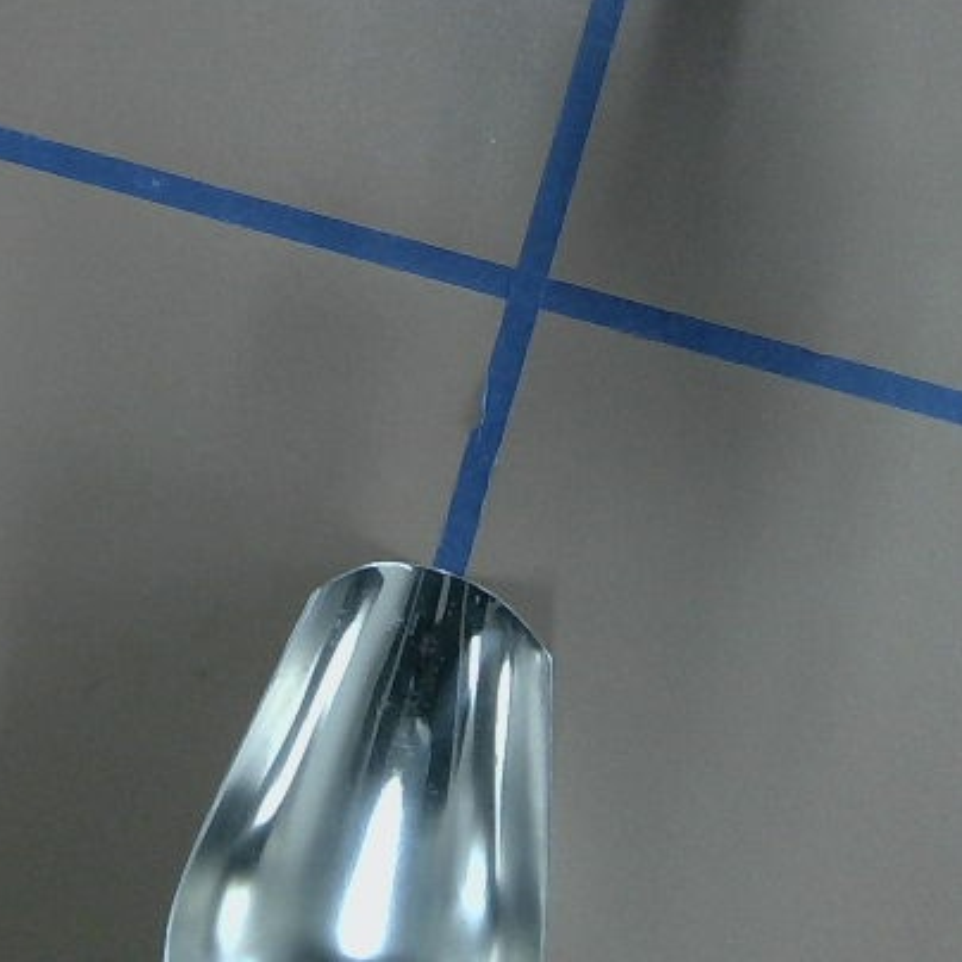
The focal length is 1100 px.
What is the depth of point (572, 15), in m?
0.34
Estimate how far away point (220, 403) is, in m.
0.33
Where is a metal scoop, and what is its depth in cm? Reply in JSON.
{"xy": [372, 832], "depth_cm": 29.6}
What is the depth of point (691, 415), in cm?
33.1
